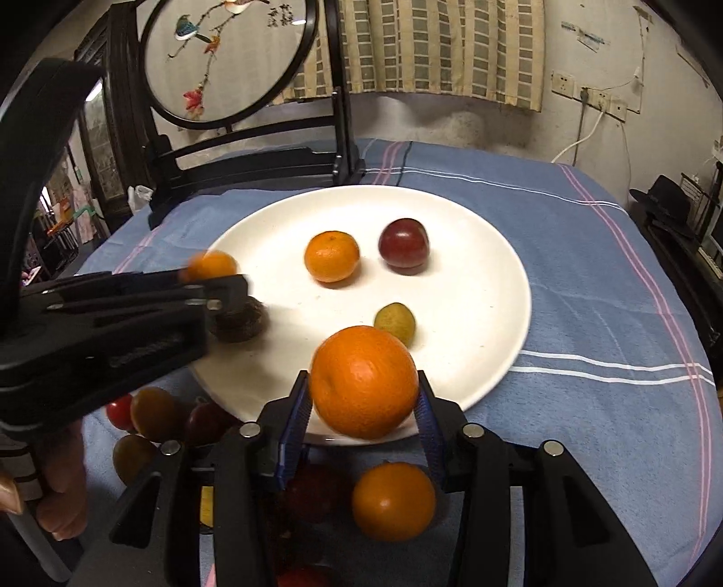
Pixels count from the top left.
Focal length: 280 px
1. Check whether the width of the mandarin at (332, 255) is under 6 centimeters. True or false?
true
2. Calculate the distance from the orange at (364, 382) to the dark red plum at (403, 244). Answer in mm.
131 millimeters
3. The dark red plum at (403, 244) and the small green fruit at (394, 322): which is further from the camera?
the dark red plum
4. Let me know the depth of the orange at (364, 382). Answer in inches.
3.6 inches
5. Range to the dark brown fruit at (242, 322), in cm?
16.5 centimeters
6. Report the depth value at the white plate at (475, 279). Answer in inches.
8.0 inches
